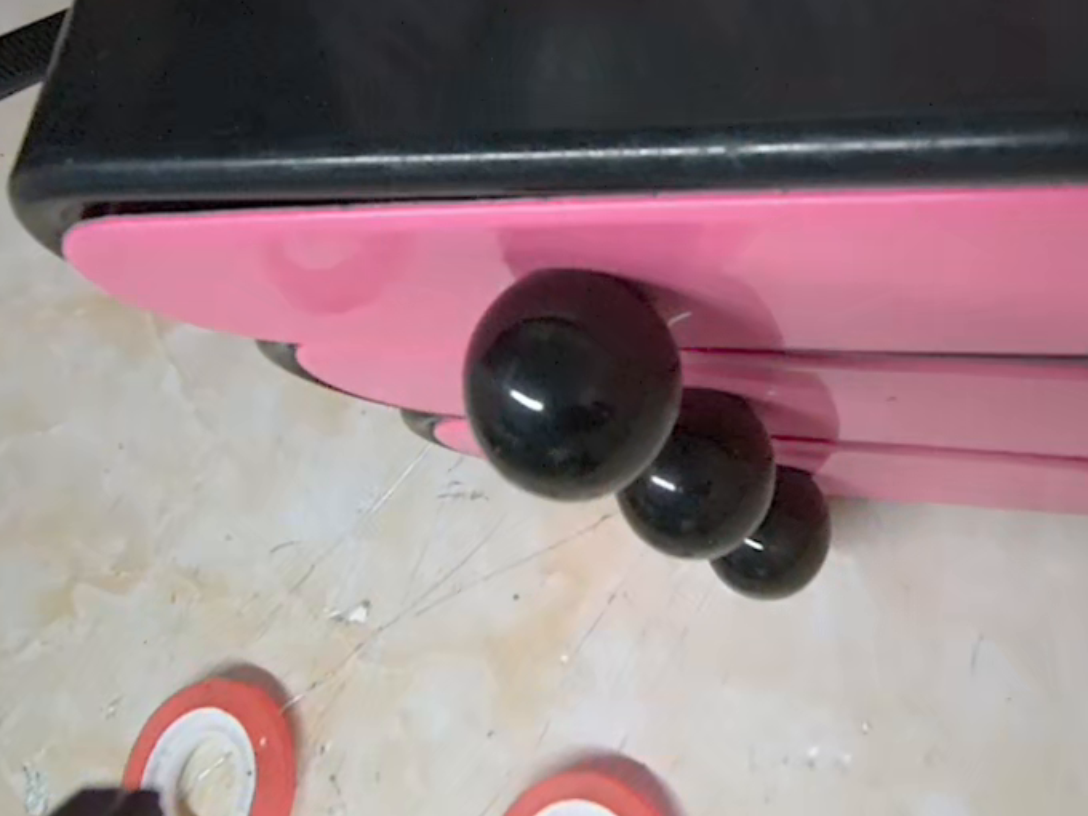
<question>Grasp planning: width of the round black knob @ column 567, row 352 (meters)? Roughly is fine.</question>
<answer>about 0.03 meters</answer>
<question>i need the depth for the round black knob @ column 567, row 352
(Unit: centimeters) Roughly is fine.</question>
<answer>about 14 centimeters</answer>
